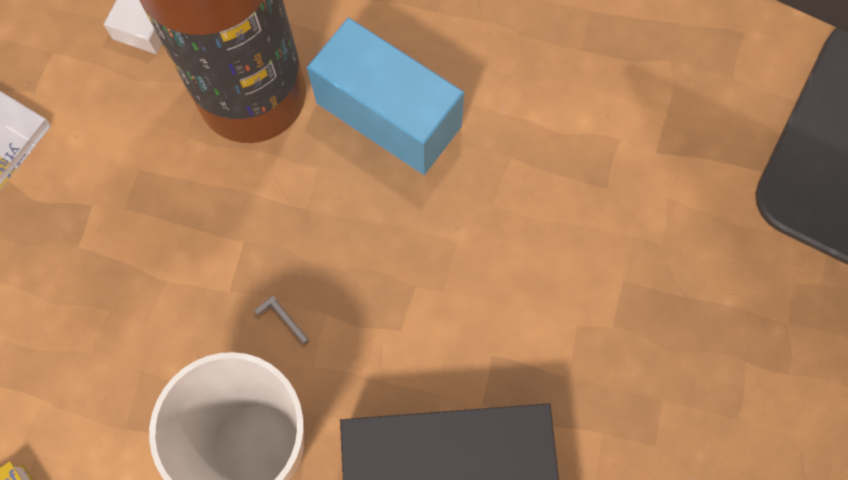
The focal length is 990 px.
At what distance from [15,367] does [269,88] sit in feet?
0.79

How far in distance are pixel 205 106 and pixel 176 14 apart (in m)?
0.12

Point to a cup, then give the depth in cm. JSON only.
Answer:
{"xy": [227, 422], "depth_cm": 61.4}

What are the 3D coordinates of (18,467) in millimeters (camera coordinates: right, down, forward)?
(-248, 139, 604)

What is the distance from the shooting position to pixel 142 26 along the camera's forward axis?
675mm

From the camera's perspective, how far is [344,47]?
631mm

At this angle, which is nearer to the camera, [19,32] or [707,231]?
[707,231]

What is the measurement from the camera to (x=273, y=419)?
2.014 feet

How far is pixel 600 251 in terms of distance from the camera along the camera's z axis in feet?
2.13

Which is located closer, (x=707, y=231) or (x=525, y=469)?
(x=525, y=469)

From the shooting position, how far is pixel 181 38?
1.761 feet

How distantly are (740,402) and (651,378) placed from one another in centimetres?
5.7

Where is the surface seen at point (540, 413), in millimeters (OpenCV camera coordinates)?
(67, 100, 568)

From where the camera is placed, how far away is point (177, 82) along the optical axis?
27.06 inches

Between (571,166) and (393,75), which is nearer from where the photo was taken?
(393,75)

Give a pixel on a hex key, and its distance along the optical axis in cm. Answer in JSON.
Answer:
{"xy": [283, 316], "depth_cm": 63.2}

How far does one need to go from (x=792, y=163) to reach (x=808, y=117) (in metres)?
0.04

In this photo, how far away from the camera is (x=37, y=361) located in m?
0.63

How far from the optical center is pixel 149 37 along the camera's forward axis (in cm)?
67.3
